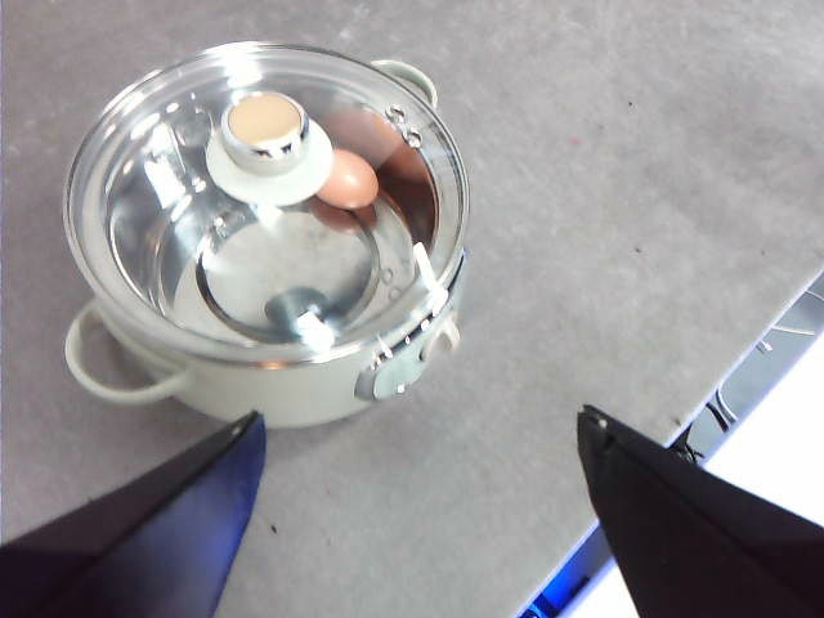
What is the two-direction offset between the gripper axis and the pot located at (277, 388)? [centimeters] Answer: left by 8.3 centimeters, down by 8.8 centimeters
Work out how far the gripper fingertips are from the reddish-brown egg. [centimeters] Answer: 34.3 centimeters
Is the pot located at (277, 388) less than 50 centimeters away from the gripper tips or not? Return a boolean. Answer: true
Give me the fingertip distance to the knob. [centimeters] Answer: 23.1 centimeters
